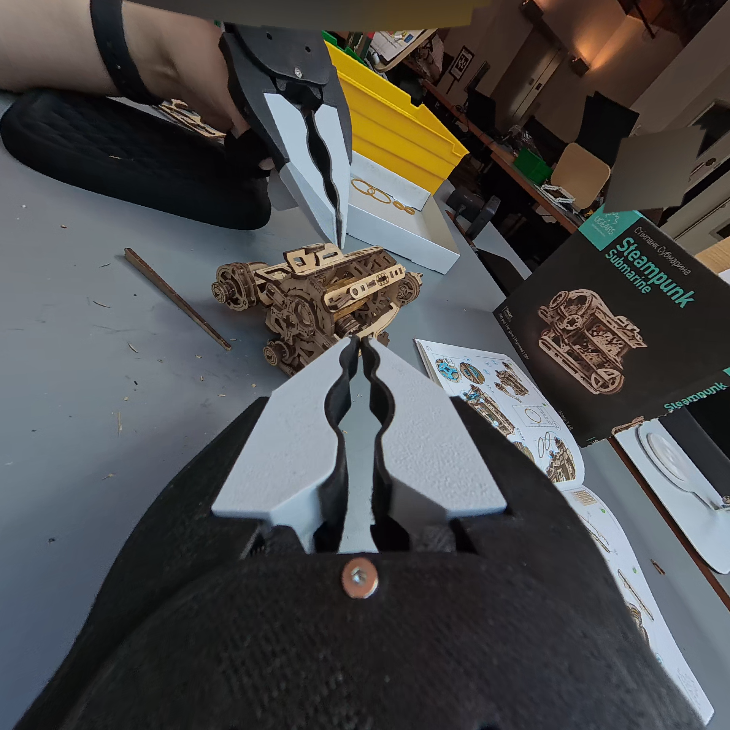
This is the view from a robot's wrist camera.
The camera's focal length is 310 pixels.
**What distance is the spot at column 315, row 457 from the camera at, in inches? Tell me briefly.**
Depth: 3.0 in.

**What distance is the spot at column 196, row 105 from the camera at, in inches? Tell me briefly.**
Depth: 9.8 in.

**What distance is the spot at column 85, row 236 from the camera at, in inches? Tell me briefly.**
Depth: 8.0 in.

**What distance is the spot at column 273, row 64 from the camera at, in inches? Tell me briefly.**
Depth: 7.6 in.

**What distance is the spot at column 665, row 421 from the camera at, in inches? Tell me briefly.**
Depth: 39.1 in.

**What distance is the spot at column 634, row 71 from the camera at, in inches? Tell me briefly.**
Depth: 184.3 in.

**Calculate the distance from the spot at column 634, row 71 to the spot at column 196, row 105. Answer in inches. Tell me briefly.**
Roughly 294.8 in.

**How far away from the viewer does the spot at column 691, row 283 sit, in inches? Tell me briefly.**
About 10.0 in from the camera.

